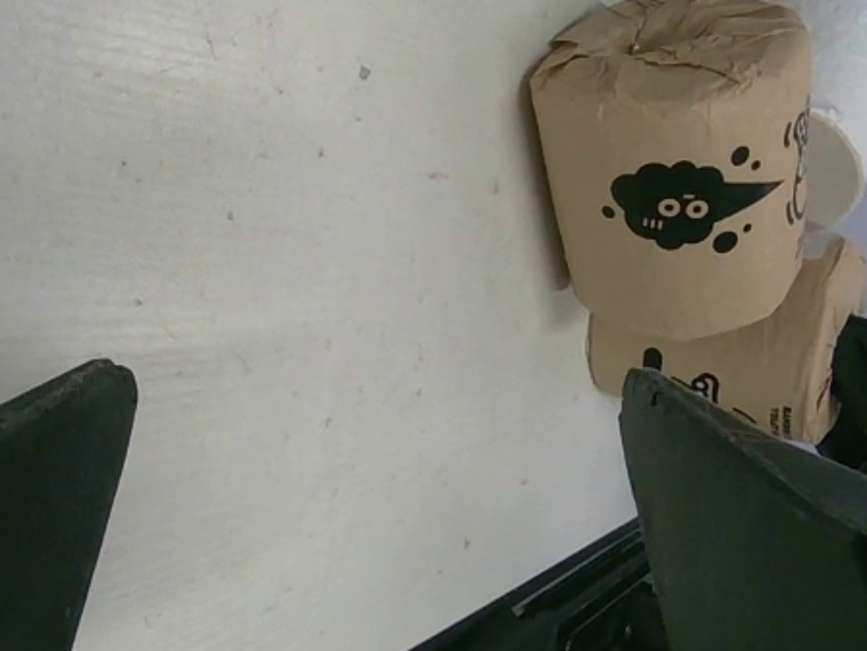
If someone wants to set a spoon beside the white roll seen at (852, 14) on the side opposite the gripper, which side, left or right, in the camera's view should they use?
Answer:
right
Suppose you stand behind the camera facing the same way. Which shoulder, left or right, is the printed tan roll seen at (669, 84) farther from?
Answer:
left
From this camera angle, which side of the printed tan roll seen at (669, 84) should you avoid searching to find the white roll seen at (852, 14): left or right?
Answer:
left
